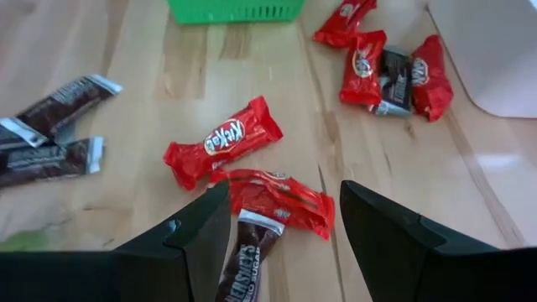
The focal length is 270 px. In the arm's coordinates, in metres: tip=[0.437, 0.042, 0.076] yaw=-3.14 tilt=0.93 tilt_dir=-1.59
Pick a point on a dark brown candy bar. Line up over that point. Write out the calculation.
Dark brown candy bar: pixel (36, 125)
Going straight down, the gripper lands at: (280, 239)
Offset right in the image ~ -0.174 m
Offset up in the image ~ 0.072 m
Image right, in the arm's axes = (cos(yaw), sin(yaw)) = (cos(-3.14), sin(-3.14)) = (-1.000, -0.002)
Image up, in the arm's axes = (-sin(yaw), cos(yaw)) = (0.002, -1.000)
Move = offset right * image right + offset up * image up = -0.174 * (-1.000, -0.002) + 0.072 * (0.002, -1.000) = (0.174, -0.072) m
Goal = tip + move = (0.437, 0.042) + (0.174, -0.072) = (0.611, -0.030) m
Length of the move = sqrt(0.174**2 + (-0.072)**2) = 0.188 m
Lined up already (within 0.02 m)? 0.188 >= 0.02, so no
